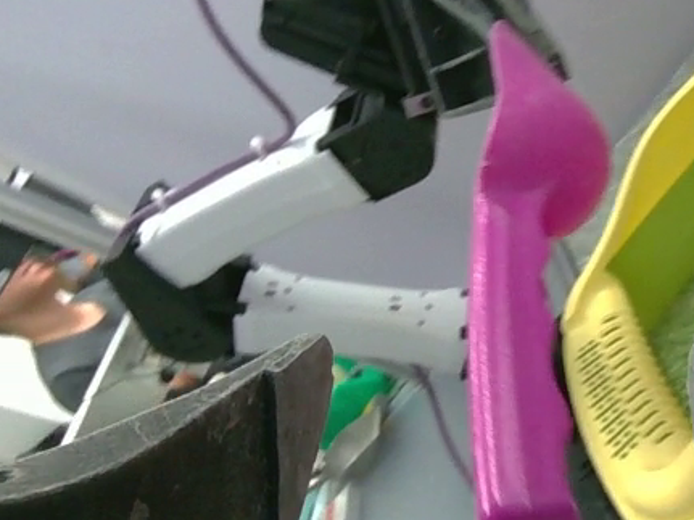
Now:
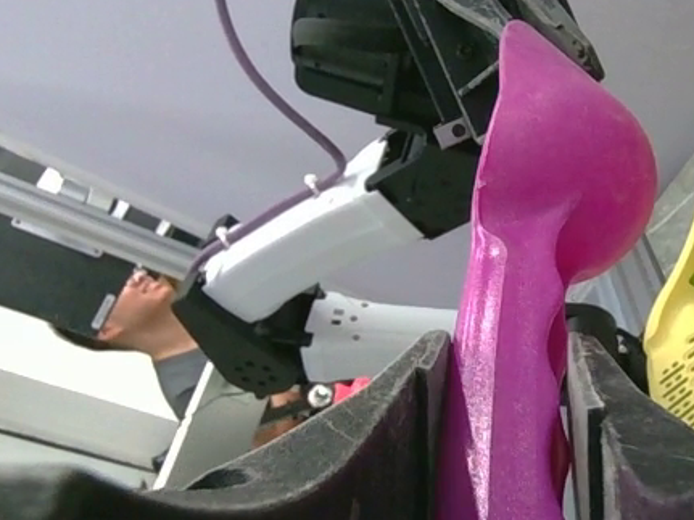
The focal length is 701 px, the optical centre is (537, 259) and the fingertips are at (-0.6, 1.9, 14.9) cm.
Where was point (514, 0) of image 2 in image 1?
[495, 1]
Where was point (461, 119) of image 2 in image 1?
[430, 93]
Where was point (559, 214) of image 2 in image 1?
[543, 193]
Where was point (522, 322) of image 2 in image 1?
[518, 282]
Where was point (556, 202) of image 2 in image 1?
[541, 183]
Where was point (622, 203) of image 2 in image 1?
[585, 189]
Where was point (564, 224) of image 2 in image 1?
[546, 201]
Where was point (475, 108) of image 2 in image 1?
[446, 85]
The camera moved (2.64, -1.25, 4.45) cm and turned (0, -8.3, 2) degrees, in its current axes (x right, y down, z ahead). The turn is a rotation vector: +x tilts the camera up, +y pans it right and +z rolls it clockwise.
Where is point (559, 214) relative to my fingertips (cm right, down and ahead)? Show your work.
Match in image 1: (543, 193)
Lens distortion: small
Corrected for the turn = (543, 193) rotated by (0, 8.3, -2) degrees = (643, 190)
Disparity in x = 643 - 559 = 84 px
Pixels from centre = 643 - 537 = 106 px
Depth = (focal length * move right - pixels from centre * move ahead) / disparity = (701 * 2.64 - 106 * 4.45) / 84 = (1850.64 - 471.7) / 84 = 1378.94 / 84 = 16.4 cm
Right of the camera = (x - centre x) * depth / focal length = (559 - 537) * 16.4 / 701 = 0.5 cm
Down from the camera = (y - centre y) * depth / focal length = (214 - 259) * 16.4 / 701 = -1.1 cm
Offset = (right, down, depth) - fingertips = (0.5, -1.1, 16.4) - (-0.6, 1.9, 14.9) = (1.1, -3.0, 1.5) cm
Between the fingers? no
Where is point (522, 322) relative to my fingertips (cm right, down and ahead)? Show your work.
Match in image 1: (518, 282)
Lens distortion: small
Corrected for the turn = (518, 282) rotated by (0, 8.3, -2) degrees = (621, 281)
Disparity in x = 621 - 522 = 99 px
Pixels from centre = 621 - 537 = 84 px
Depth = (focal length * move right - pixels from centre * move ahead) / disparity = (701 * 2.64 - 84 * 4.45) / 99 = (1850.64 - 373.8) / 99 = 1476.84 / 99 = 14.9 cm
Right of the camera = (x - centre x) * depth / focal length = (522 - 537) * 14.9 / 701 = -0.3 cm
Down from the camera = (y - centre y) * depth / focal length = (322 - 259) * 14.9 / 701 = 1.3 cm
Offset = (right, down, depth) - fingertips = (-0.3, 1.3, 14.9) - (-0.6, 1.9, 14.9) = (0.3, -0.6, 0.0) cm
Between the fingers? yes
